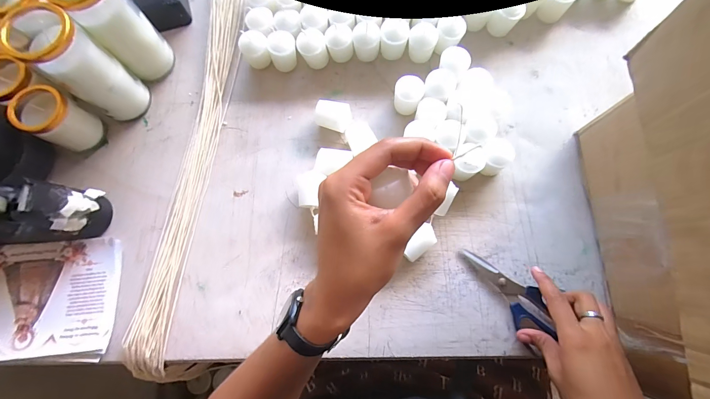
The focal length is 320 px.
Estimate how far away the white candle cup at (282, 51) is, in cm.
45.4
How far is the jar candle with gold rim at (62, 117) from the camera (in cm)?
41.2
